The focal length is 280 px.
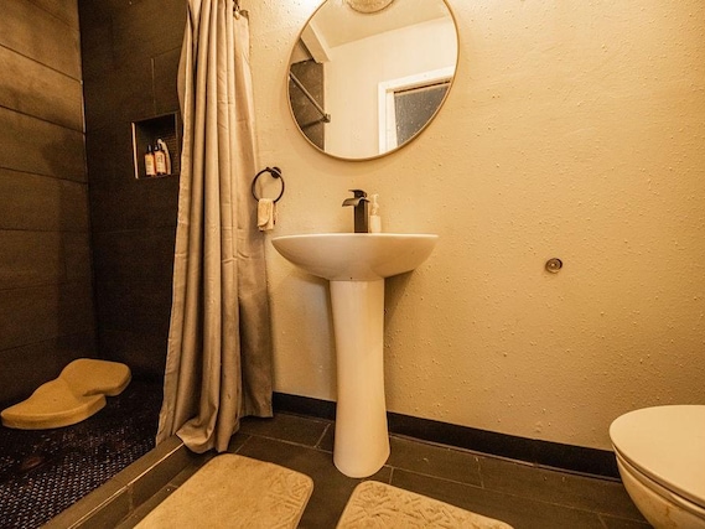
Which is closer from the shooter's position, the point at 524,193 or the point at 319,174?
the point at 524,193

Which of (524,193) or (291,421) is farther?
(291,421)

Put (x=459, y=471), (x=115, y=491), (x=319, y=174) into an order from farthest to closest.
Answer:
1. (x=319, y=174)
2. (x=459, y=471)
3. (x=115, y=491)

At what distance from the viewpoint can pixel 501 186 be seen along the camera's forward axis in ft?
3.18

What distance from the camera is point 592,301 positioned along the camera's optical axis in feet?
3.03

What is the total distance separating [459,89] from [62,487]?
68.9 inches

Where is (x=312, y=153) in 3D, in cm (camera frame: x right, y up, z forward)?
(-17, 47, 117)

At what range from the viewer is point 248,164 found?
1169 millimetres

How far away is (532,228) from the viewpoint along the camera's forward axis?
37.5 inches

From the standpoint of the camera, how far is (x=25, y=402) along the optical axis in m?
1.16

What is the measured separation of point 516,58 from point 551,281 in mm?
735

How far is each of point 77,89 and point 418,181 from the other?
1939 mm

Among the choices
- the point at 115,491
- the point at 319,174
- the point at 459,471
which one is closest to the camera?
the point at 115,491

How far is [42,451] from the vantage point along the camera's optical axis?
937 millimetres

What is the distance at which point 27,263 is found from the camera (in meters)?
1.27

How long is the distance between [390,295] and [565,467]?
80cm

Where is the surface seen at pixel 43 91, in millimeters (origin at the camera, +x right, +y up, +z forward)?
(-1554, 872, 1355)

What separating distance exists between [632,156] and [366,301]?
901mm

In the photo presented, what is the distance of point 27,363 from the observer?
1.26 metres

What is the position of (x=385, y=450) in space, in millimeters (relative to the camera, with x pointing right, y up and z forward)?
(113, -649, 992)

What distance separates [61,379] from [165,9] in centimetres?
189

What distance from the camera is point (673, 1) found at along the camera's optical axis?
0.84 meters

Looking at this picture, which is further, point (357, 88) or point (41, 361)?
point (41, 361)
